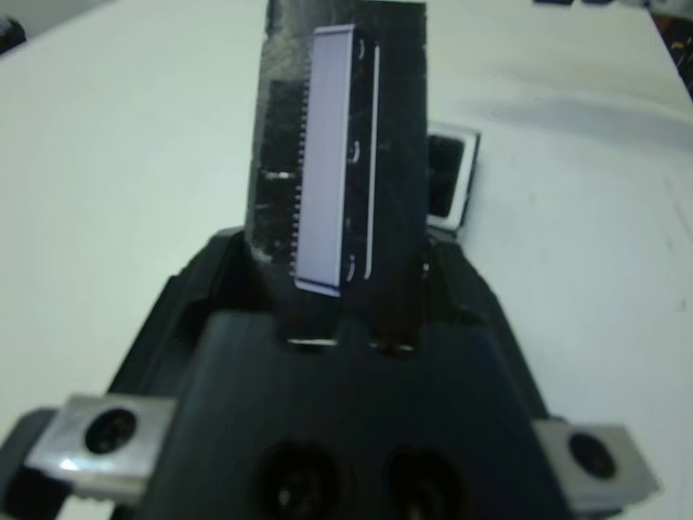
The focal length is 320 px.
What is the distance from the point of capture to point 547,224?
8.80 inches

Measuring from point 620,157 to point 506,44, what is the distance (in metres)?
0.218

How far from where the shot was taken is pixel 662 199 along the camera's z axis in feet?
0.768

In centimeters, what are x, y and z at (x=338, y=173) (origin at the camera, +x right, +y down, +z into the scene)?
(0.2, -2.8, 10.2)

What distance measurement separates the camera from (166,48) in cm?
40.5

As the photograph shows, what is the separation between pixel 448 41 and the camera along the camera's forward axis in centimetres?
38.7

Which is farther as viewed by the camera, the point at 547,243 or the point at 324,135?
the point at 547,243

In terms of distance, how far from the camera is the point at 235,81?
348 millimetres

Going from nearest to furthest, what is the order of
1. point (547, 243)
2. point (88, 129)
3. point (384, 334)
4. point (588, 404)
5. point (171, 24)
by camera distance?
point (384, 334)
point (588, 404)
point (547, 243)
point (88, 129)
point (171, 24)

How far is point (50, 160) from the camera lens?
0.283m

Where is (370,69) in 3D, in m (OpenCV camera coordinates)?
(0.013, -0.063, 0.105)

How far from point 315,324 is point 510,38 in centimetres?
48.3

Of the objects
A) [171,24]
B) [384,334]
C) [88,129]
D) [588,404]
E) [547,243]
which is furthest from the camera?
[171,24]

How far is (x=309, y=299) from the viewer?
0.326 ft

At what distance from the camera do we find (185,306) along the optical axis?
0.080m

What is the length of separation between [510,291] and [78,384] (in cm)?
24.8

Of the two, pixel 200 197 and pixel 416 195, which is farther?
pixel 200 197

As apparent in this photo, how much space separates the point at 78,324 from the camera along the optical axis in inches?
7.42

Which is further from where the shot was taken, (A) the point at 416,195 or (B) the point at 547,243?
(B) the point at 547,243

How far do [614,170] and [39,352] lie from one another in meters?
0.422

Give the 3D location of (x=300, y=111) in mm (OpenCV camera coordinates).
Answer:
(-10, -51, 107)

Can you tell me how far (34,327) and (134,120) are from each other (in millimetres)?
221

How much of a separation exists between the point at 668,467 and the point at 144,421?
0.714 feet
